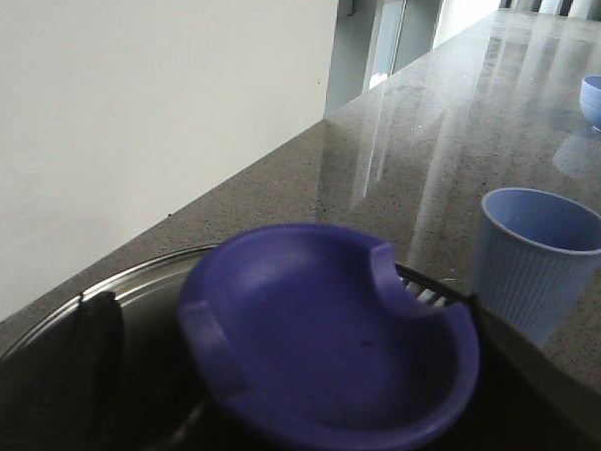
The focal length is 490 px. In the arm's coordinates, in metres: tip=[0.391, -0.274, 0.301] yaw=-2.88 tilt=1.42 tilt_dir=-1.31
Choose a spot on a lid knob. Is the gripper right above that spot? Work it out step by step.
Lid knob: pixel (328, 337)
Where the gripper would land: (281, 331)
Error right in the picture ≈ 0.012 m
Error up in the picture ≈ -0.003 m
Picture right, in the arm's axes = (cos(yaw), sin(yaw)) = (cos(-2.88), sin(-2.88)) = (-0.966, -0.259)
Picture up, in the arm's axes = (-sin(yaw), cos(yaw)) = (0.259, -0.966)
Move = error right * picture right + error up * picture up = 0.012 * (-0.966, -0.259) + (-0.003) * (0.259, -0.966) = (-0.012, 0.000) m
Goal = tip + move = (0.391, -0.274) + (-0.012, 0.000) = (0.379, -0.274) m
Distance to move = sqrt((-0.012)^2 + 0.000^2) = 0.012 m
Lined up (within 0.02 m)? 0.012 < 0.02, so yes
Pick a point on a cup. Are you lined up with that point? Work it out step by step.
Cup: pixel (535, 256)
Where the gripper would land: (281, 331)
Error right in the picture ≈ 0.168 m
Error up in the picture ≈ 0.169 m
Picture right, in the arm's axes = (cos(yaw), sin(yaw)) = (cos(-2.88), sin(-2.88)) = (-0.966, -0.259)
Picture up, in the arm's axes = (-sin(yaw), cos(yaw)) = (0.259, -0.966)
Move = error right * picture right + error up * picture up = 0.168 * (-0.966, -0.259) + 0.169 * (0.259, -0.966) = (-0.119, -0.207) m
Goal = tip + move = (0.391, -0.274) + (-0.119, -0.207) = (0.272, -0.481) m
Distance to move = sqrt((-0.119)^2 + (-0.207)^2) = 0.239 m
Lined up (within 0.02 m)? 0.239 >= 0.02, so no
